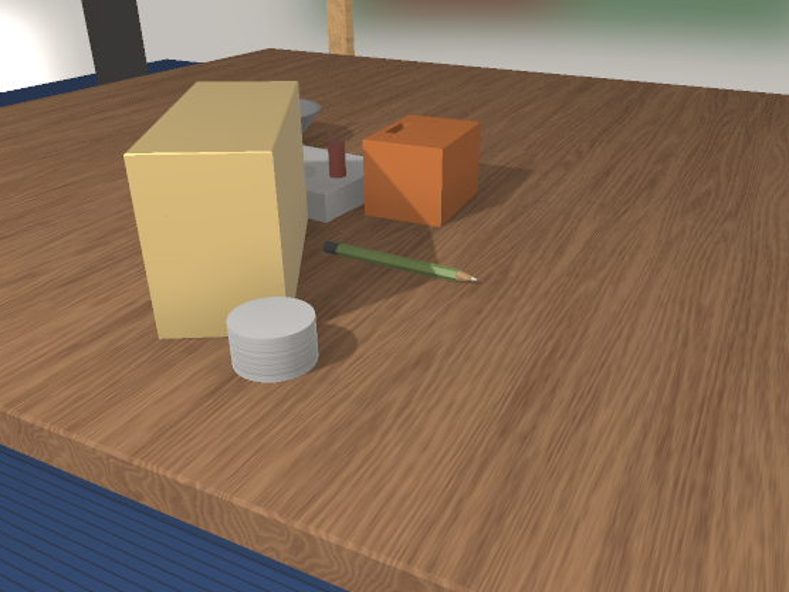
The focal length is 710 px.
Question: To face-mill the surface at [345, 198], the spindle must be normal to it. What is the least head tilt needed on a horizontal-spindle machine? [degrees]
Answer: Around 0°

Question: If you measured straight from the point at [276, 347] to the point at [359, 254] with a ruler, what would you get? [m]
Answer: Around 0.167 m

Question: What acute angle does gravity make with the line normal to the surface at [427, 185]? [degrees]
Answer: Around 90°

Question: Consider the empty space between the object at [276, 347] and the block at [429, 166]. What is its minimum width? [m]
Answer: Around 0.210 m

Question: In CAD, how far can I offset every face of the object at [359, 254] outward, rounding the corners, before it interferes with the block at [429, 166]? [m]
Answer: Around 0.081 m

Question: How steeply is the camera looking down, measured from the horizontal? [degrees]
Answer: Around 27°

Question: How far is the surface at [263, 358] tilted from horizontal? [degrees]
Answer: Around 90°

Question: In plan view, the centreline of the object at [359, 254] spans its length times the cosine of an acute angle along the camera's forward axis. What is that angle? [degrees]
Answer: Around 61°

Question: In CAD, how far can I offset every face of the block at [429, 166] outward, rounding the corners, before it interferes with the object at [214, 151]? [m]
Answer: Around 0.050 m

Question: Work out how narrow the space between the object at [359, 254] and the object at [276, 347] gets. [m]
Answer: Around 0.116 m

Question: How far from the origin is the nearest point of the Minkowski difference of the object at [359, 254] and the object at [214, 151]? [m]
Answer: Around 0.016 m

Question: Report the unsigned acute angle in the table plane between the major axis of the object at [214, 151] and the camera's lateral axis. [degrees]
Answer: Around 87°

